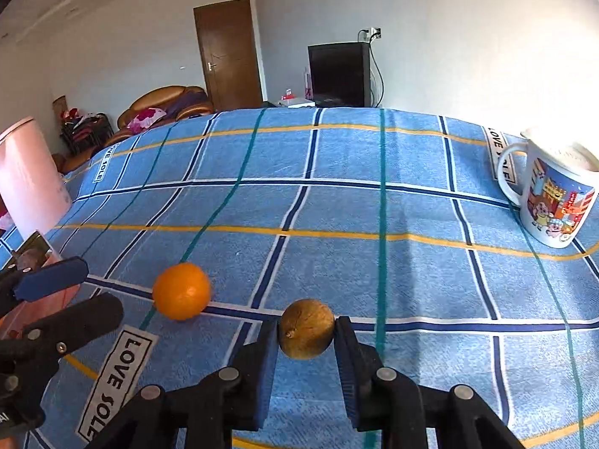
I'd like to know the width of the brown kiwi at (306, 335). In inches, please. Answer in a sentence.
The width across the brown kiwi at (306, 335) works out to 1.0 in.
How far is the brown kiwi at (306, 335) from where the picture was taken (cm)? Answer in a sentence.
The depth of the brown kiwi at (306, 335) is 10.7 cm.
